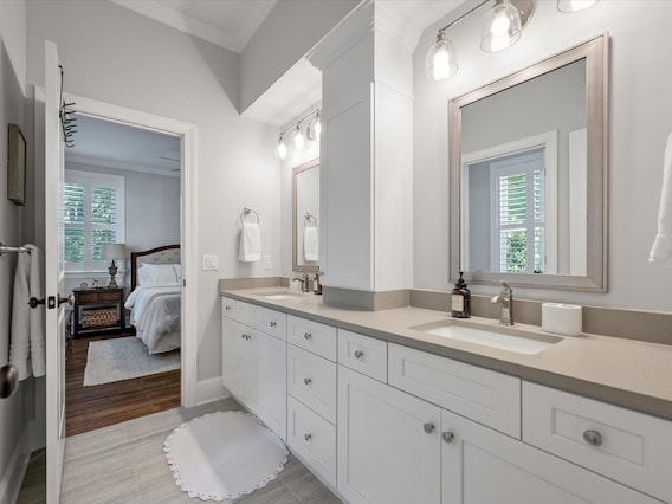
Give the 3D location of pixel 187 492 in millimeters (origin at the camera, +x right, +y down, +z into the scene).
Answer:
(-739, 1198, 1642)

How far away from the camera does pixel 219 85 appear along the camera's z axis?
277 cm

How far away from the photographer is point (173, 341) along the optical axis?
3.88 meters

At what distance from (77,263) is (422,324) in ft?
19.2

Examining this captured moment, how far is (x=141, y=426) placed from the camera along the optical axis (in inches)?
89.9

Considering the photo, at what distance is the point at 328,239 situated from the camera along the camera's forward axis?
6.64ft

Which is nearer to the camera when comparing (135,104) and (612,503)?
(612,503)

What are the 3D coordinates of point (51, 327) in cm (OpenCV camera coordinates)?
(-125, 33, 144)

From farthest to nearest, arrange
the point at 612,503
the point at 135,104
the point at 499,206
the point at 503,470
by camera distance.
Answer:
the point at 135,104, the point at 499,206, the point at 503,470, the point at 612,503

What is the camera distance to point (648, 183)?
112 cm

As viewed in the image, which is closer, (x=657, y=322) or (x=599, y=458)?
(x=599, y=458)

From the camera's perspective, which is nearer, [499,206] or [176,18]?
[499,206]

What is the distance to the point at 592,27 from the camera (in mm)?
1247

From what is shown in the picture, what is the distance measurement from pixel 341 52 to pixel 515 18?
0.94 metres

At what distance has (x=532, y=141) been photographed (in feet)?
4.66

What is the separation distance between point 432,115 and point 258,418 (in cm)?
220

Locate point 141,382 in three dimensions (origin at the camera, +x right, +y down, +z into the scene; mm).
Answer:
(-1797, 1207, 3038)

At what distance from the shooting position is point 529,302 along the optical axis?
4.55 ft

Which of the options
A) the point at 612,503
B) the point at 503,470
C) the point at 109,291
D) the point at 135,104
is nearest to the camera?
the point at 612,503

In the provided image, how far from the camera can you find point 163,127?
2475 mm

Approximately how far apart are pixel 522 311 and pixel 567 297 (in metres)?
0.17

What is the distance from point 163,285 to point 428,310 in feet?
14.3

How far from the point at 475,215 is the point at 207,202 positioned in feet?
6.66
